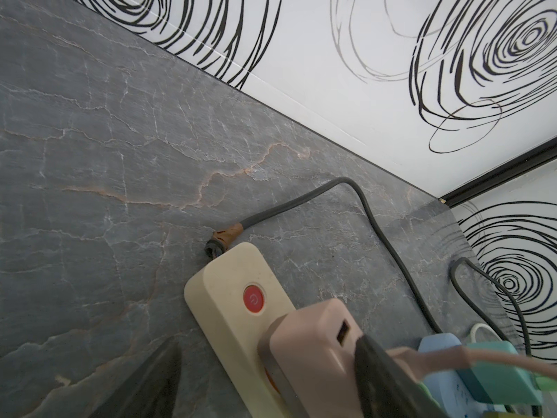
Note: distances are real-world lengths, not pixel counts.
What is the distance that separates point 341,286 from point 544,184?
608 mm

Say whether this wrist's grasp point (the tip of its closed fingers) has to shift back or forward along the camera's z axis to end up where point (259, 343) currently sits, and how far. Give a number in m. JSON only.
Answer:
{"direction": "forward", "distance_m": 0.031}

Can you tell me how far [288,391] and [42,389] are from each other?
107mm

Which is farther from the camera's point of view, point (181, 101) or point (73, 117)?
point (181, 101)

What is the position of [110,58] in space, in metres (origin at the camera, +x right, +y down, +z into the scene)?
(-0.142, -0.119, 0.191)

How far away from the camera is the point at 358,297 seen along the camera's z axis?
0.790 feet

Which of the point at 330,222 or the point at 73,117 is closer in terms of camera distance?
the point at 73,117

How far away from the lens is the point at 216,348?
13.3 cm

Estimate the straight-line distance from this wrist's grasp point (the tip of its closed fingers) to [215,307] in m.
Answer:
0.041

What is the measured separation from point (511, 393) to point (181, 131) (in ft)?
1.146

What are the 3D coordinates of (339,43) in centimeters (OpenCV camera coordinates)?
(7.8, -20.0, 30.9)

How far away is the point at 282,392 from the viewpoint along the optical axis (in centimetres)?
11.8

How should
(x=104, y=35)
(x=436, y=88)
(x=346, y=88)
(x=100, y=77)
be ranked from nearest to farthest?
(x=100, y=77), (x=104, y=35), (x=346, y=88), (x=436, y=88)

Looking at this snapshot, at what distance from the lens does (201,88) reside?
0.244 m

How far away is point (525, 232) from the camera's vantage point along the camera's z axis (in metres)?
0.541

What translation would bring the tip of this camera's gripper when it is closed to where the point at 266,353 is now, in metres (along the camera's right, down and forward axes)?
(-0.002, 0.017, 0.023)

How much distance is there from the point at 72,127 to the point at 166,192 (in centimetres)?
6.9

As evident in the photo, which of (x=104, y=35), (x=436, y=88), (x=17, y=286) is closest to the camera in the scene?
(x=17, y=286)

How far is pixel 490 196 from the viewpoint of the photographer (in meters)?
0.601

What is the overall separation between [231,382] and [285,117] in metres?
0.288

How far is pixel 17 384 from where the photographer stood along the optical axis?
0.089m

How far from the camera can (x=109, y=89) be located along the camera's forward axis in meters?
0.177

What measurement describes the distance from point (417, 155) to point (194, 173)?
1.585 ft

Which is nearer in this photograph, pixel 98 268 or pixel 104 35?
pixel 98 268

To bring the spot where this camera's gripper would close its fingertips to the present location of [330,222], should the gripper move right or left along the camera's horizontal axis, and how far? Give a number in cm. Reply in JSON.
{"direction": "right", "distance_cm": 6.3}

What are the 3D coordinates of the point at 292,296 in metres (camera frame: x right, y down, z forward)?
(0.011, 0.067, 0.193)

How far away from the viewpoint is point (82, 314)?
0.110m
